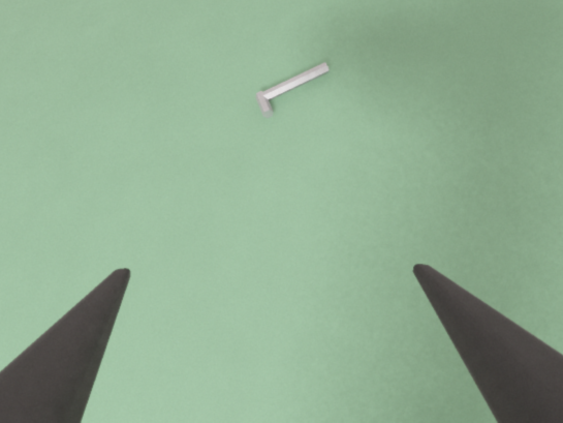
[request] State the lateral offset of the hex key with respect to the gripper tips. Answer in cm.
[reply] Estimate: 3.1 cm to the right.
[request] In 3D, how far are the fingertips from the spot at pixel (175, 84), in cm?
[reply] Distance is 33.4 cm.
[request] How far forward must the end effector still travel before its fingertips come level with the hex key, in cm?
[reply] Roughly 25.4 cm.
